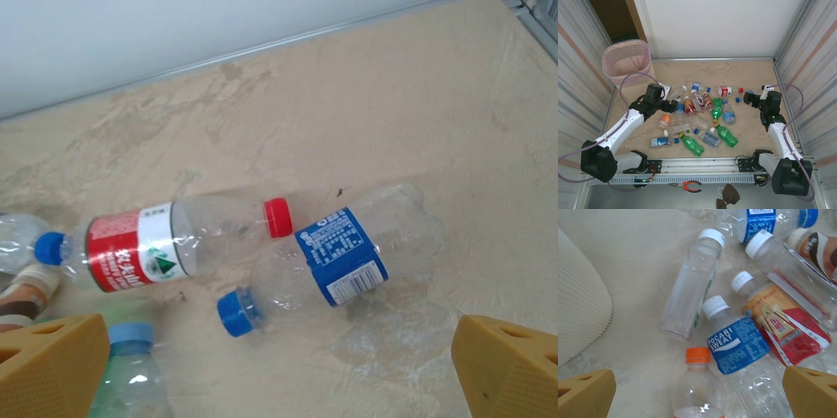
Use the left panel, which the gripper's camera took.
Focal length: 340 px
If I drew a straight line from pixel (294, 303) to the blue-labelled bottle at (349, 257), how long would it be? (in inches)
Around 1.8 inches.
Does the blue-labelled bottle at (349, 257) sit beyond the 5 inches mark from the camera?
yes
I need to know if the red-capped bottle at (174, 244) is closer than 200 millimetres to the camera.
no
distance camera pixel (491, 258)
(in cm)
Depth: 24.1 centimetres.
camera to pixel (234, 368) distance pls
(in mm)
246 millimetres, roughly.
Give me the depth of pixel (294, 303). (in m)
Around 0.214 metres.
